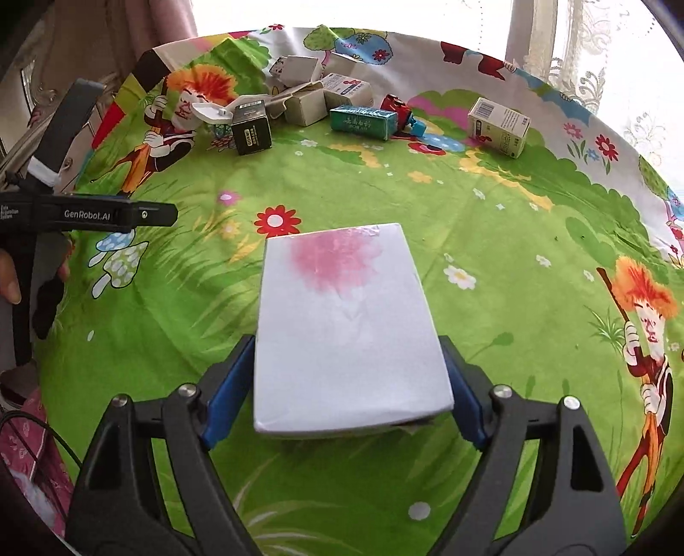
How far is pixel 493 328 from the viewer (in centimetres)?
12.4

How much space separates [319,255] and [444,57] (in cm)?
37.4

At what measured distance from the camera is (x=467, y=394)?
0.074 m

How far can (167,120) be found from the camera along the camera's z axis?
26.3cm

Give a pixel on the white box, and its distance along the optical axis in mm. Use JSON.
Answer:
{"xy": [342, 325], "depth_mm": 94}

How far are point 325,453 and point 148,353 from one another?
0.116 metres

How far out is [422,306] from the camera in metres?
0.099

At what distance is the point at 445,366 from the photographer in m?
0.083

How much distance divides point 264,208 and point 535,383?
21.3cm

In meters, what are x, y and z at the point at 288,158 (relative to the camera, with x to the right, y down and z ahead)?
(-0.056, -0.105, 0.238)

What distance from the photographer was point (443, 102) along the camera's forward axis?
0.952 feet

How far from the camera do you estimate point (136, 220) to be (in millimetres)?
135

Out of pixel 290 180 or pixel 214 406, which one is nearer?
pixel 214 406

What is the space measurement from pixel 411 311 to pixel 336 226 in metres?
0.094

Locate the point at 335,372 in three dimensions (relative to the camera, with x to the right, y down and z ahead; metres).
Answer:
(-0.004, 0.036, 0.083)

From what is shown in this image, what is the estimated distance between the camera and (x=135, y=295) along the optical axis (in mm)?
141

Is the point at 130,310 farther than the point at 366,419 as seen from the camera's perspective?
Yes

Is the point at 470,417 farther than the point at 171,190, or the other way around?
the point at 171,190
